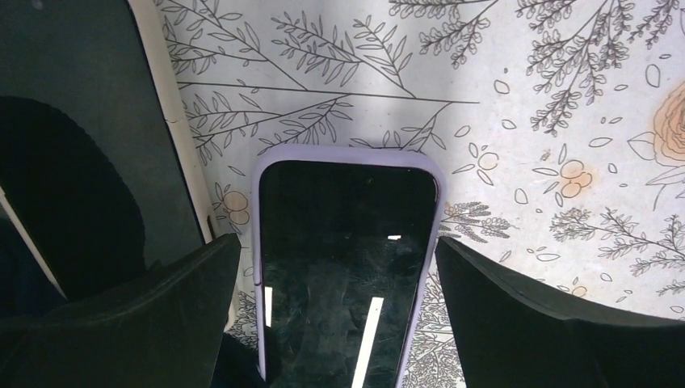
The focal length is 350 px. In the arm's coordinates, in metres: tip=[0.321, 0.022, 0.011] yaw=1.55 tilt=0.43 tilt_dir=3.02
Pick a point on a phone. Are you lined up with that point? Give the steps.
Phone: at (348, 201)
Spot straight below the gripper: (339, 241)
Error right in the image ≈ 0.004 m
Error up in the image ≈ 0.020 m
Image right, in the arm's axes = (cos(yaw), sin(yaw)) = (cos(1.55), sin(1.55)) = (0.021, 1.000)
Image up, in the arm's axes = (-sin(yaw), cos(yaw)) = (-1.000, 0.021)
Move = error right * image right + error up * image up = 0.004 * (0.021, 1.000) + 0.020 * (-1.000, 0.021) = (-0.020, 0.004) m
Goal = tip + move = (0.321, 0.022) + (-0.020, 0.004) = (0.301, 0.026) m
Length of the move = sqrt((-0.020)^2 + 0.004^2) = 0.02040 m
Lined up (within 0.02 m)? 0.02040 >= 0.02, so no
